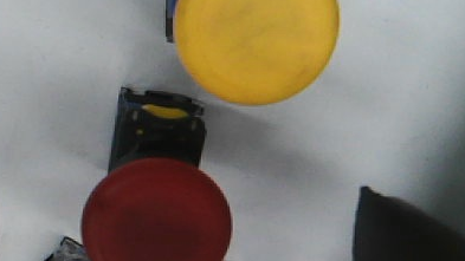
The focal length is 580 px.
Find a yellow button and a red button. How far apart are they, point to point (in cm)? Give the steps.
Yellow button: pixel (256, 30), depth ≈ 13.1 cm
Red button: pixel (157, 214), depth ≈ 14.4 cm
Difference across the image ≈ 5.0 cm
Depth difference = 14.4 - 13.1 = 1.3 cm
Total distance = √(difference across the image² + depth difference²) = √(5.0² + 1.3²) = 5.2 cm
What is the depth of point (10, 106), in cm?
21.1
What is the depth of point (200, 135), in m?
0.178
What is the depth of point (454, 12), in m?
0.209
